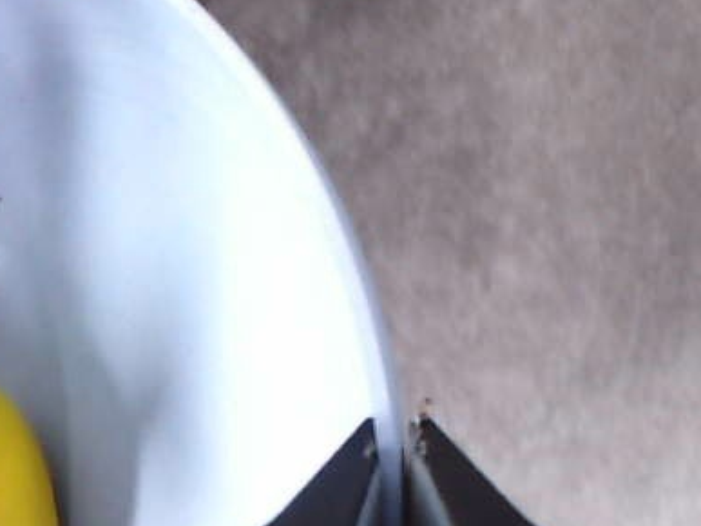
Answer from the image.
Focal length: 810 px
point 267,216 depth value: 15.2 cm
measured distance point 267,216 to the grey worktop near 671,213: 12.6 cm
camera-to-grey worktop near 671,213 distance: 22.2 cm
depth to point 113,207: 18.2 cm
